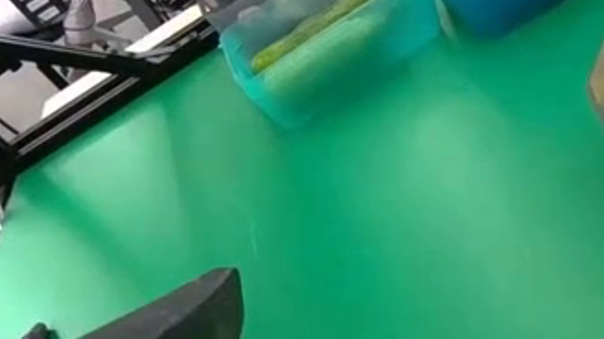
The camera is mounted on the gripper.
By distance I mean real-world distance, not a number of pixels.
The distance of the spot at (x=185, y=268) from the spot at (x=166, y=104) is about 30.2 cm.
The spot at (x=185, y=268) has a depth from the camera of 50.6 cm.
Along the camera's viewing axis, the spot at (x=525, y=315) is 31.0 cm out.
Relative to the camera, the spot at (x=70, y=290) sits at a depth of 57.3 cm.
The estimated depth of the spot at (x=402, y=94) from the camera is 51.1 cm.
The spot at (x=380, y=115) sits 50.8 cm from the camera.
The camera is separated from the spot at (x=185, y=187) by 59.4 cm.
